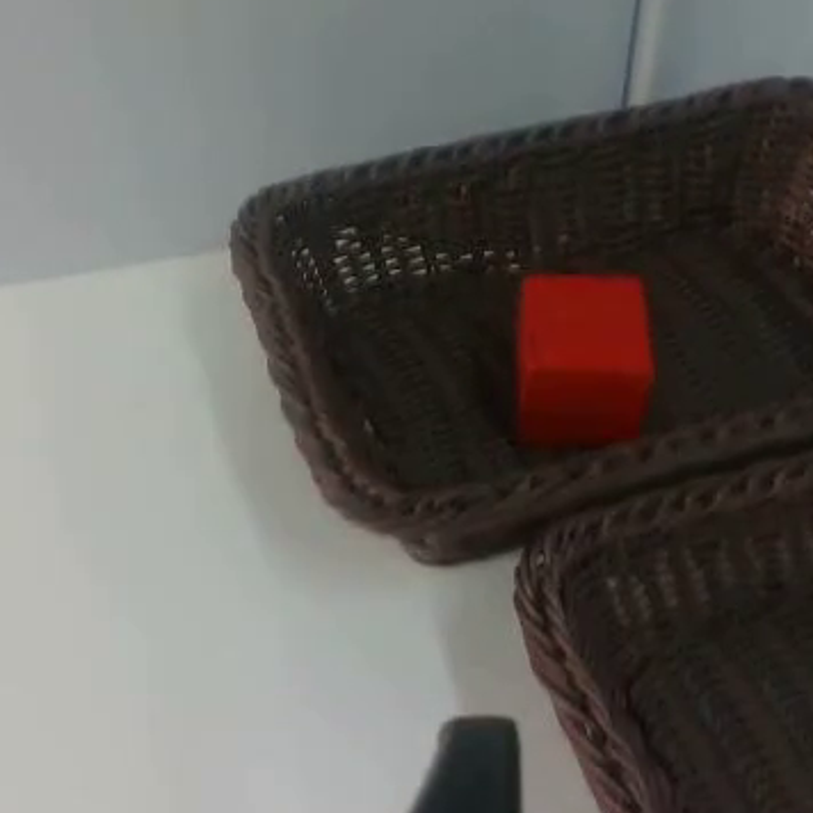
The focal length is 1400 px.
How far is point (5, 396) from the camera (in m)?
0.603
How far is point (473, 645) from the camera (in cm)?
52.8
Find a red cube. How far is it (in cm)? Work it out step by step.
Location: (585, 361)
Opposite edges: (519, 360), (651, 360)
Apparent size = 651 - 519 = 132 px
Real size ≈ 5.0 cm
Distance = focal length * real size / apparent size = 1400 * 5.0 / 132 = 53.0 cm
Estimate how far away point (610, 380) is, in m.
0.530
